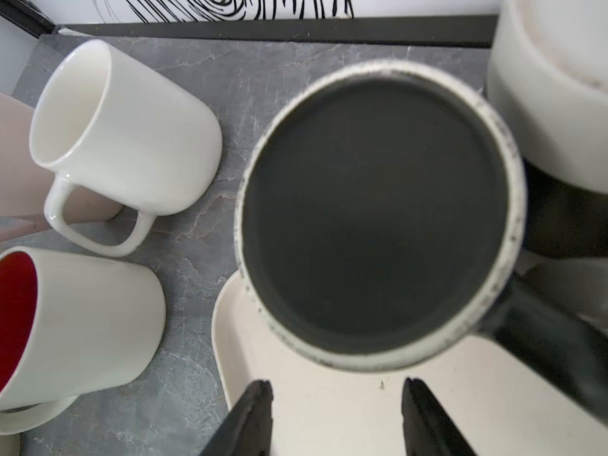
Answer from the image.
Query: Would you say the cream tray at pixel x=335, y=427 or the dark mug at pixel x=378, y=217 is farther from the camera?
Result: cream tray
Query: How far is it from the surface at x=279, y=127 over to the dark mug at pixel x=378, y=217? Report lengths in cm. Round it. Number only.
Result: 4
Query: What's farther from the viewpoint: the surface at x=416, y=340 or the surface at x=486, y=378?
Result: surface at x=486, y=378
Query: Am I right that the surface at x=498, y=217 is closer to the camera than the surface at x=279, y=127, or not? Return a boolean.
Result: True
Query: Where along the depth axis is the surface at x=286, y=419, counting from the camera? Report lengths in cm. Round it. Number only.
Result: 18
Query: How far away does the surface at x=16, y=260 sit from the point where this was shot? Report lengths in cm. Round it. Number only.
Result: 21
